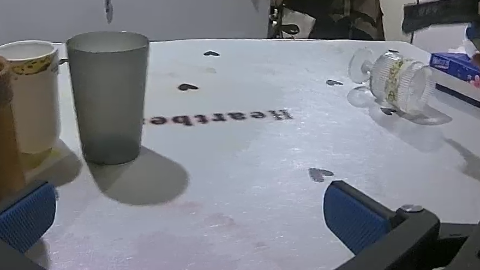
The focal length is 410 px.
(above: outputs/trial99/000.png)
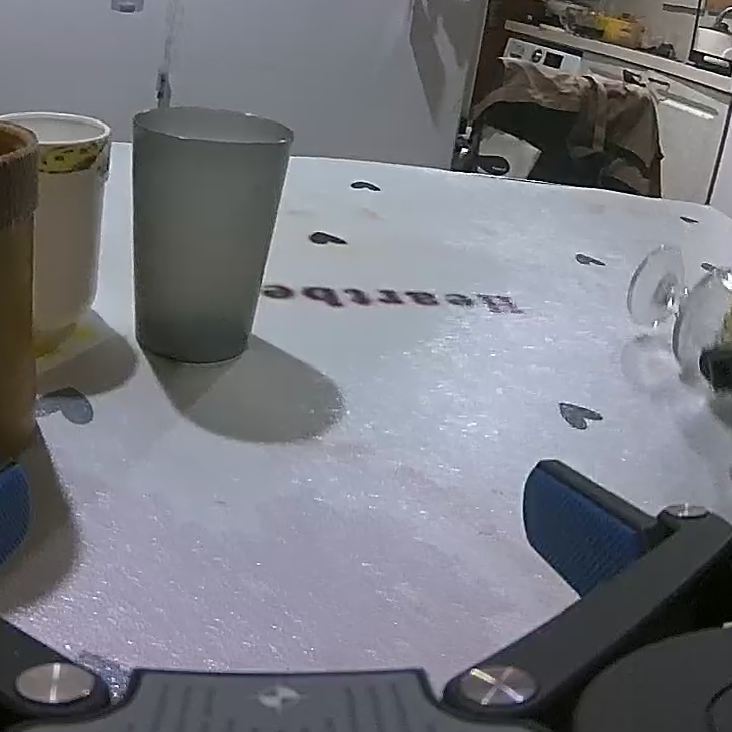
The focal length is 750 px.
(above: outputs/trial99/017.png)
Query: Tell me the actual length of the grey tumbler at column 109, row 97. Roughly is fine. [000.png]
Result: 0.13 m
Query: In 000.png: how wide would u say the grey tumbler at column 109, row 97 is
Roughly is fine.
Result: 0.06 m
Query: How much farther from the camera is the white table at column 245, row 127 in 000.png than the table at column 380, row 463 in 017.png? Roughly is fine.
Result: 0.15 m
